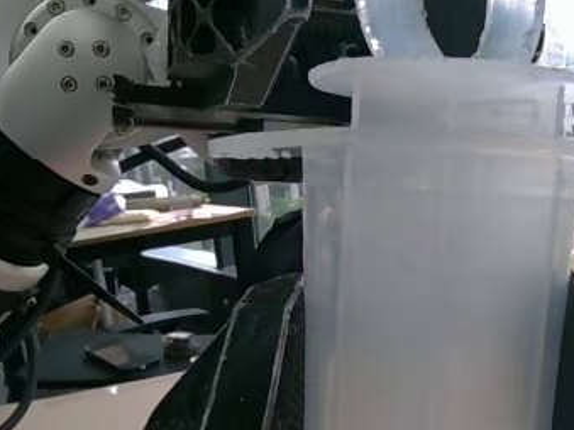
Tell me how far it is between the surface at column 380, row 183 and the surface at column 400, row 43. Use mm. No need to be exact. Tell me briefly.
Approximately 20 mm.
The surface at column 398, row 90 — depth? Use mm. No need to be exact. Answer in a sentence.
It's 77 mm away.
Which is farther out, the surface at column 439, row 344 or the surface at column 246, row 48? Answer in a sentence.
The surface at column 246, row 48 is further.
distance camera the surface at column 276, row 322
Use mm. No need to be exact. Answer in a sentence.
The camera is 81 mm from the surface at column 276, row 322.
